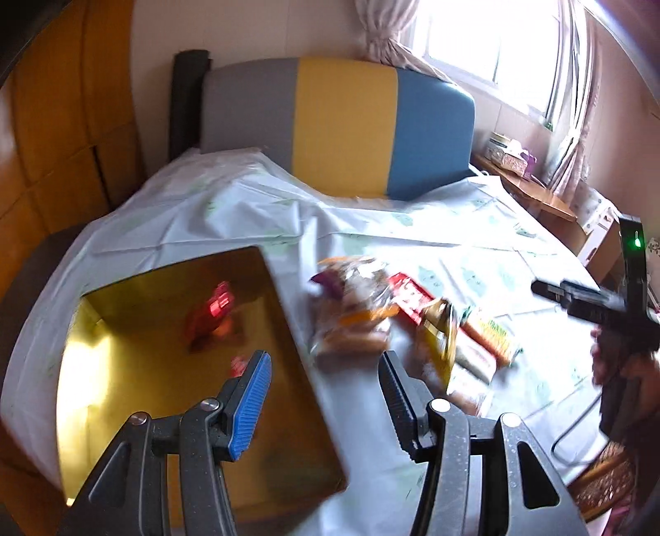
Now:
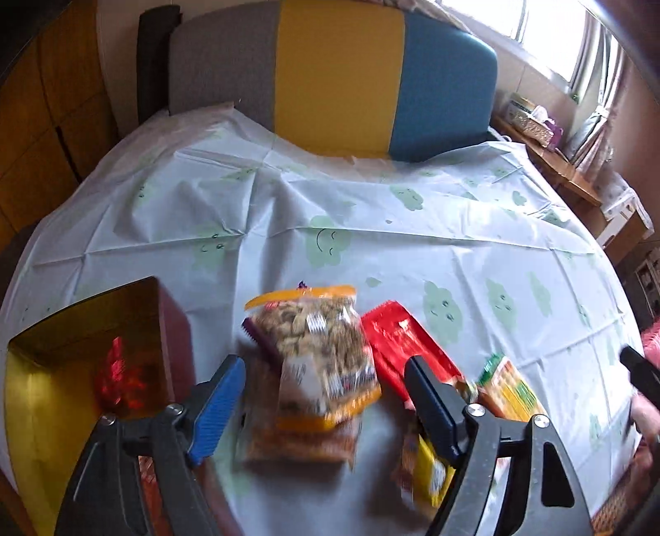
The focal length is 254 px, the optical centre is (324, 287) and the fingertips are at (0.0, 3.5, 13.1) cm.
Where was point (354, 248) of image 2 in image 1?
[371, 245]
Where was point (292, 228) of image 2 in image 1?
[332, 233]
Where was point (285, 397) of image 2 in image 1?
[348, 303]
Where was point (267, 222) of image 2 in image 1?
[314, 230]
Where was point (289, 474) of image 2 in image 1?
[344, 367]
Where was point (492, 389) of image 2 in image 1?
[471, 321]
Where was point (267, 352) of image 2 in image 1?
[331, 289]
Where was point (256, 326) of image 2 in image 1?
[325, 273]
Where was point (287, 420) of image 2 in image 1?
[348, 317]
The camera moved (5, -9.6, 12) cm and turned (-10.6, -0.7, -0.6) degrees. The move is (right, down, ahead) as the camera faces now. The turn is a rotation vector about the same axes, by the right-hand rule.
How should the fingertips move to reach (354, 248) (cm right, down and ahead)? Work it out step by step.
In image 1: (371, 245)
Lens distortion: small
Corrected for the turn = (371, 245) rotated by (10.6, 0.7, 0.6) degrees = (377, 195)
Parallax in y = 195 - 248 = -53 px
Pixels from centre = 195 - 287 = -92 px
Depth = (focal length × move down - pixels from centre × move ahead) / parallax = (254 × (-9.6) - (-92) × 12) / (-53) = (-2438.4 - (-1104)) / (-53) = -1334.4 / (-53) = 25.2 cm
Right of the camera = (x - centre x) × depth / focal length = (354 - 324) × 25.2 / 254 = 3.0 cm
Down from the camera = (y - centre y) × depth / focal length = (248 - 287) × 25.2 / 254 = -3.9 cm
Offset = (right, down, depth) - fingertips = (3.0, -3.9, 25.2) - (0.0, 3.5, 13.1) = (3.0, -7.4, 12.1) cm
Between the fingers? no
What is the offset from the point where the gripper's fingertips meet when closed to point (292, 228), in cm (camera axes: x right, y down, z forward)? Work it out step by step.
In image 1: (332, 233)
Lens distortion: small
Corrected for the turn = (332, 233) rotated by (10.6, 0.7, 0.6) degrees = (337, 181)
Parallax in y = 181 - 228 = -47 px
Pixels from centre = 181 - 287 = -106 px
Depth = (focal length × move down - pixels from centre × move ahead) / parallax = (254 × (-9.6) - (-106) × 12) / (-47) = (-2438.4 - (-1272)) / (-47) = -1166.4 / (-47) = 24.8 cm
Right of the camera ≈ -3.2 cm
Down from the camera ≈ -6.0 cm
Offset = (right, down, depth) - fingertips = (-3.2, -6.0, 24.8) - (0.0, 3.5, 13.1) = (-3.2, -9.5, 11.7) cm
Between the fingers? no
